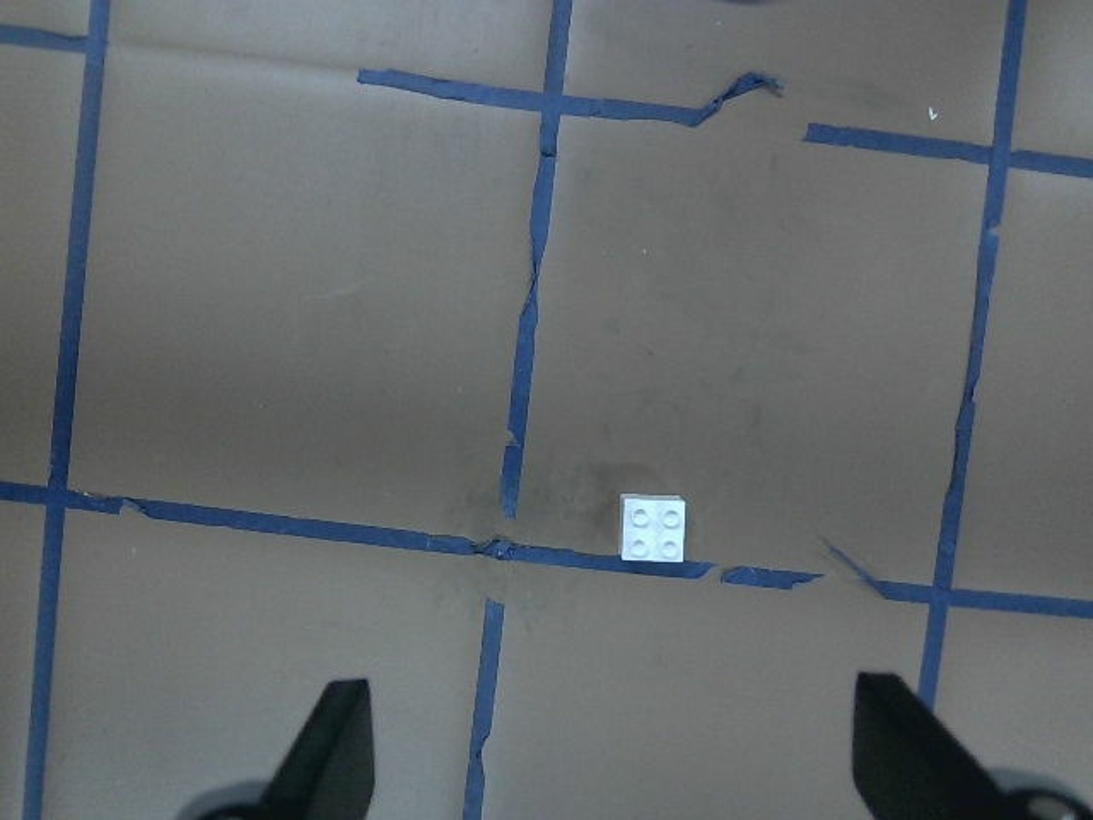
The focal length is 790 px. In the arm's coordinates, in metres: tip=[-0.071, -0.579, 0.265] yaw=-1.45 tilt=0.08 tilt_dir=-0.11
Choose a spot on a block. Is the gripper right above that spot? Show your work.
Block: pixel (654, 520)
Going straight down, the gripper lands at: (565, 512)
Error right in the picture ≈ 0.045 m
Error up in the picture ≈ -0.002 m
Picture right, in the arm's axes = (cos(yaw), sin(yaw)) = (cos(-1.45), sin(-1.45)) = (0.121, -0.993)
Picture up, in the arm's axes = (-sin(yaw), cos(yaw)) = (0.993, 0.121)
Move = error right × picture right + error up × picture up = 0.045 × (0.121, -0.993) + (-0.002) × (0.993, 0.121) = (0.003, -0.045) m
Target = tip + move = (-0.071, -0.579) + (0.003, -0.045) = (-0.068, -0.624) m
Distance to move = √(0.003² + (-0.045)²) = 0.045 m
Lined up (within 0.02 m)? 0.045 ≥ 0.02, so no
